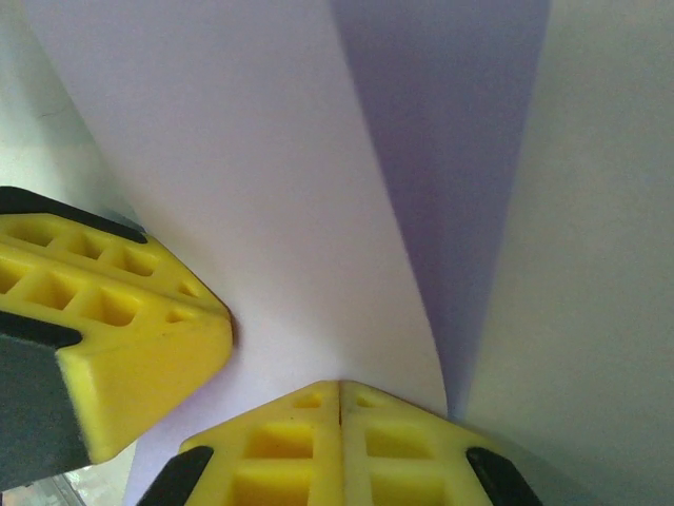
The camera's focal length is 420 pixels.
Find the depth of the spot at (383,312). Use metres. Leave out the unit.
0.082
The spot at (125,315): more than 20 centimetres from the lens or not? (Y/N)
N
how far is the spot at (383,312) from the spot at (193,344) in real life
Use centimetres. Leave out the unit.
5.0
